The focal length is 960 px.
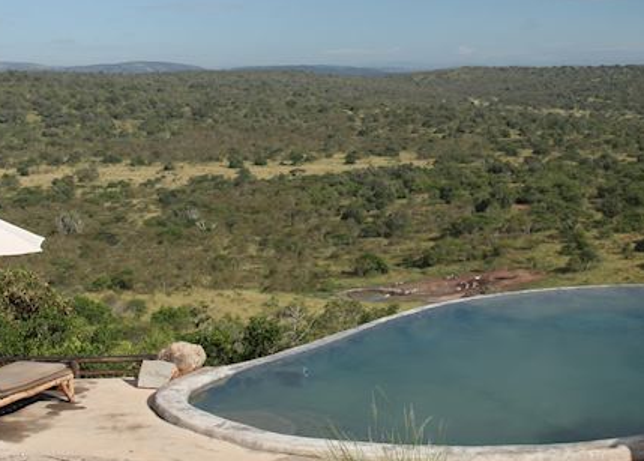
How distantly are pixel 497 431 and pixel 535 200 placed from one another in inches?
890

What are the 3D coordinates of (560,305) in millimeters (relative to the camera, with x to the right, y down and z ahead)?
(3483, 1090, 14119)

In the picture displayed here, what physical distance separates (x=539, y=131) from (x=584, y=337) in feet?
135

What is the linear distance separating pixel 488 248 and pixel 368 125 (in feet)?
106

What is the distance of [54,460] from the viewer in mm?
6907

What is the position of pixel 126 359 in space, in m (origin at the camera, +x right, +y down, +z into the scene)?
(-2.01, 1.33, 9.96)

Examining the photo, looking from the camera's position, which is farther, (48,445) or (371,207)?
(371,207)

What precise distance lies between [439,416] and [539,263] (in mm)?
13388

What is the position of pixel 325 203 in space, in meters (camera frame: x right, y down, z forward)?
(0.10, -0.91, 32.19)

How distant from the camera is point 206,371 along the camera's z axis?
32.8 feet

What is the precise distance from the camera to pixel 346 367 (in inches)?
443

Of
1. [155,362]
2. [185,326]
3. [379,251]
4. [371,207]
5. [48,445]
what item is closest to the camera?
[48,445]

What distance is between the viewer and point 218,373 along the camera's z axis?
997cm

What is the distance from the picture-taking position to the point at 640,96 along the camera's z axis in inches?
3121

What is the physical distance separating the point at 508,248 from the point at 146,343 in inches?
523

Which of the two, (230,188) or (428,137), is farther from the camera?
(428,137)

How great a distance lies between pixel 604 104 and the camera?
7367cm

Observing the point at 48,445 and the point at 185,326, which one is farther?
the point at 185,326

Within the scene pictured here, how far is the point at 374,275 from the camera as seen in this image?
22325 millimetres

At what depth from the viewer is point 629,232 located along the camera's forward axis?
85.0 feet

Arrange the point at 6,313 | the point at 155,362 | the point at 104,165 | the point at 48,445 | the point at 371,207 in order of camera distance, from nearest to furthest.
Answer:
1. the point at 48,445
2. the point at 155,362
3. the point at 6,313
4. the point at 371,207
5. the point at 104,165

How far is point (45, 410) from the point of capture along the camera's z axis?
28.6ft

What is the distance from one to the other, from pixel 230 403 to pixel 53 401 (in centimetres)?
170
